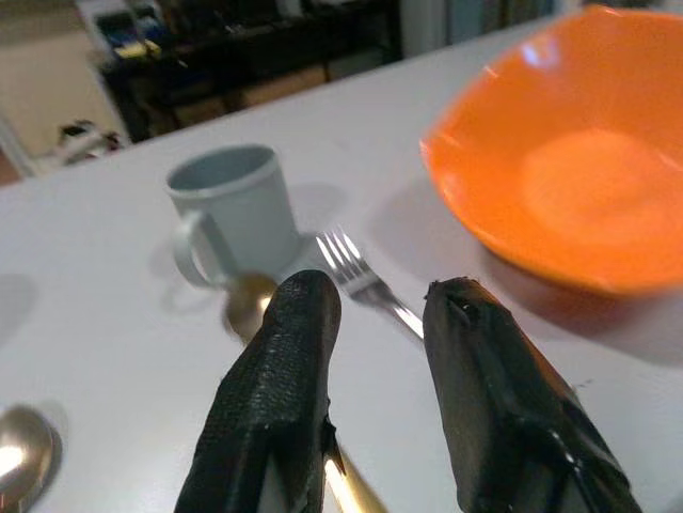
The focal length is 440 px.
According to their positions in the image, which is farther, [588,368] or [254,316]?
[254,316]

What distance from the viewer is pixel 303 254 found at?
33.5 cm

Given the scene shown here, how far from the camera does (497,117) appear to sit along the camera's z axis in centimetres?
31.5

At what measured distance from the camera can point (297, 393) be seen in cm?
6.1

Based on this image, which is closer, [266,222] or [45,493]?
[45,493]

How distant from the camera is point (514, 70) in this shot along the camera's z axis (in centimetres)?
30.9

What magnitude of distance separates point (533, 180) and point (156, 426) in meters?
0.286

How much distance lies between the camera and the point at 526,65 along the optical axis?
310 mm

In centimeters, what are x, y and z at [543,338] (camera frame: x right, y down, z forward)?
(10.7, 4.3, 23.4)

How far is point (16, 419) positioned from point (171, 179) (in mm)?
164

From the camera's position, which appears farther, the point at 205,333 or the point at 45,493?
the point at 205,333

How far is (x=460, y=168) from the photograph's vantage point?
0.294 metres

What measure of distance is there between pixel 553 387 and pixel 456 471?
0.027 metres

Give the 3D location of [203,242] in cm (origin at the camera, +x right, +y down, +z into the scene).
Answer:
(-9.1, -1.1, 27.7)

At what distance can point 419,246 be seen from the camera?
319mm

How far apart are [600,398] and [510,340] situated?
6.63 inches

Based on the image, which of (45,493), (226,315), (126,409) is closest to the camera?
(45,493)

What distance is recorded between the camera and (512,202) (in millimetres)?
295

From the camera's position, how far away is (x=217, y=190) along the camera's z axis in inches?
10.48

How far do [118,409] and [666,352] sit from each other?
0.948 ft

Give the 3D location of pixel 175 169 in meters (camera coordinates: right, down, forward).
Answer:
(-0.120, -0.063, 0.306)

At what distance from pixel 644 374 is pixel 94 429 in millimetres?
282

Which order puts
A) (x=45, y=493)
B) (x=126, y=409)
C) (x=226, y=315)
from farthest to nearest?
(x=226, y=315)
(x=126, y=409)
(x=45, y=493)
